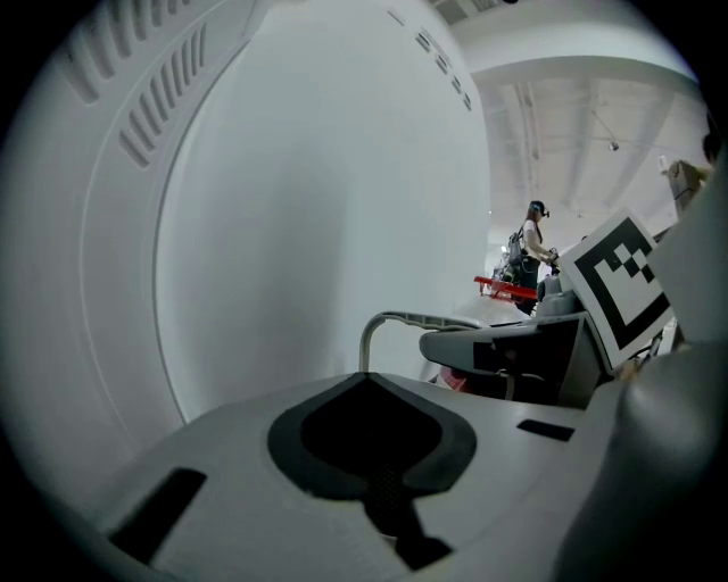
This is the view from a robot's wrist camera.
depth order the spot at (407, 208) vs the spot at (358, 166) - farther	the spot at (407, 208)
depth of the spot at (309, 304)	22.9 cm
lens-to-spot at (267, 377) distance	20.0 cm
